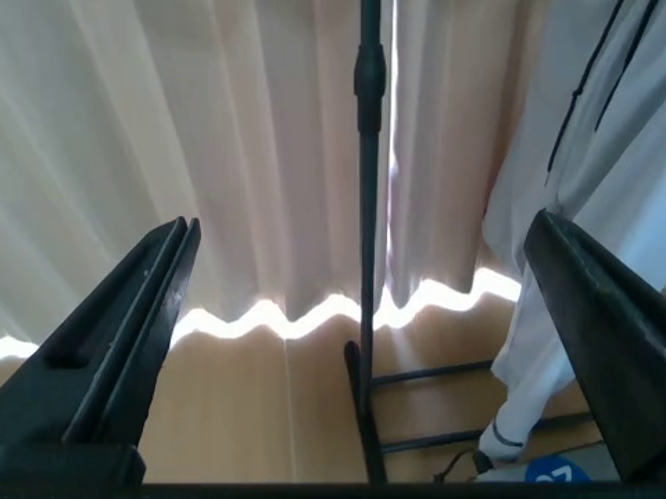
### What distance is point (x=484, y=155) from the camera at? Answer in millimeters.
About 884 millimeters.

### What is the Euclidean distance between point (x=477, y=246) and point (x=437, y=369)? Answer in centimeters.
About 30.8 centimeters.

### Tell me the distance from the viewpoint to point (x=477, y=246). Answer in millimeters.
About 1079 millimeters.

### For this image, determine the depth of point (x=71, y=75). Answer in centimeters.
About 63.7 centimeters.

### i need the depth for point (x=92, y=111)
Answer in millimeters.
About 680 millimeters.

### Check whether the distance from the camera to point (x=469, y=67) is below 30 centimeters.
No.

